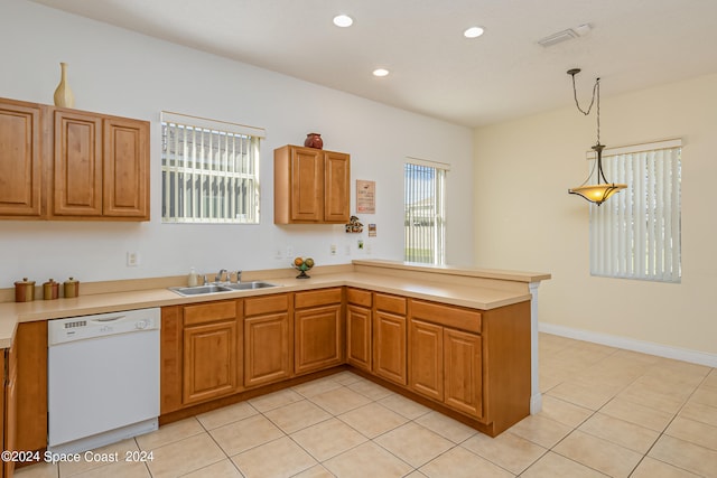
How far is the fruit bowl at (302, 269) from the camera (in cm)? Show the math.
Edges: (301, 257), (301, 278)
Physical size ≈ 21.7 cm
Size in the image = 278 − 257 = 21 px
Focal length ≈ 390 px
Depth = focal length × physical size / size in the image = 390 × 21.7 / 21 = 403.0 cm
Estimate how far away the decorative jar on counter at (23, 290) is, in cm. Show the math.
Edges: (25, 277), (25, 302)
Physical size ≈ 16.3 cm
Size in the image = 302 − 277 = 25 px
Depth = focal length × physical size / size in the image = 390 × 16.3 / 25 = 254.3 cm
